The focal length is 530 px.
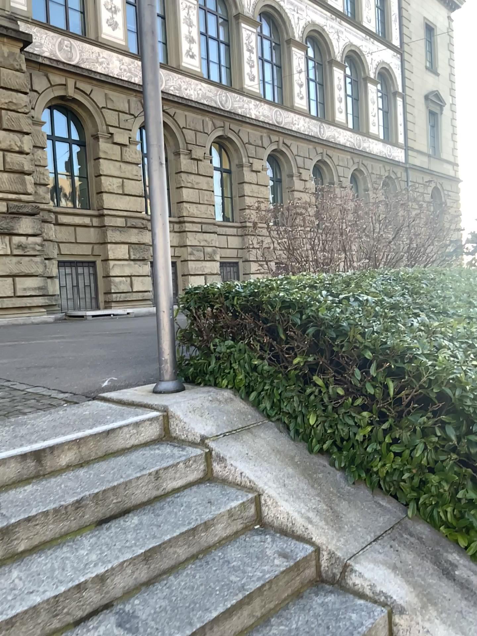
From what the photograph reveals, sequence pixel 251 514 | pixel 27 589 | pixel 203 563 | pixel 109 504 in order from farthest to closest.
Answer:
pixel 251 514 → pixel 109 504 → pixel 203 563 → pixel 27 589

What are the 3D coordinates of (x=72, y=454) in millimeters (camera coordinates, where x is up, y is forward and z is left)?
(-689, 2533, 794)

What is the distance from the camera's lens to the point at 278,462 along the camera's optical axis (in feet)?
8.99

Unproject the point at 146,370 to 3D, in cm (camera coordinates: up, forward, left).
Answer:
(-48, 428, 74)

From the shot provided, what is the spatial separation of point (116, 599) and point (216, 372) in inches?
68.0

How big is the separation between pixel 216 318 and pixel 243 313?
210mm

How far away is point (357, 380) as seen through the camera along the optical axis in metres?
2.83

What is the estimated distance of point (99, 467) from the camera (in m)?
2.49

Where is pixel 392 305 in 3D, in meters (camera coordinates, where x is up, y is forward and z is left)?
(0.03, 3.23, -0.95)

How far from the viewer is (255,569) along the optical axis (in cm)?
210

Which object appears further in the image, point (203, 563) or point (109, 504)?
point (109, 504)

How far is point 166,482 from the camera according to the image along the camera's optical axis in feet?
8.23

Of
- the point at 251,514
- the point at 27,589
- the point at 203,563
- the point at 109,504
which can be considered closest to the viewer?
the point at 27,589

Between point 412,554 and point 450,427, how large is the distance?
23.4 inches

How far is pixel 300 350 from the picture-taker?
3084 mm

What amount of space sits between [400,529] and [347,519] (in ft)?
0.85

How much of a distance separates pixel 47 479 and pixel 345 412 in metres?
1.52

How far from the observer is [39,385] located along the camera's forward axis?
12.4 ft

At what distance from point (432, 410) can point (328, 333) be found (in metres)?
0.69

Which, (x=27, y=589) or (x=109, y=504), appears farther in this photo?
(x=109, y=504)

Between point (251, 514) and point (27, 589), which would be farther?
point (251, 514)

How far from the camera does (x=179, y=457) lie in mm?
2615

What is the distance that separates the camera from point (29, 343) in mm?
4926
